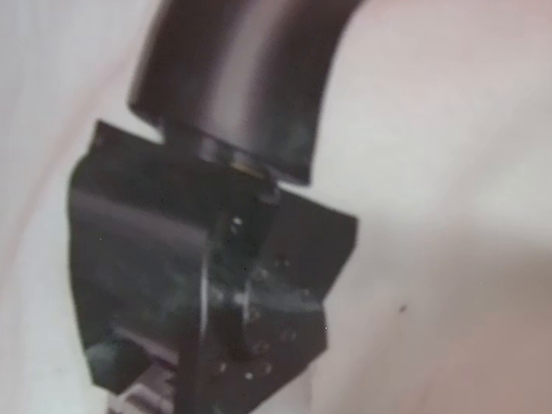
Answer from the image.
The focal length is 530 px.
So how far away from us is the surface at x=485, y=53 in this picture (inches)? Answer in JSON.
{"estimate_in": 2.5}

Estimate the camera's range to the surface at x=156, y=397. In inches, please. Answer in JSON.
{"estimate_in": 4.3}

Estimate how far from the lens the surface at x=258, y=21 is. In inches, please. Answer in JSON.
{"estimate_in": 3.4}

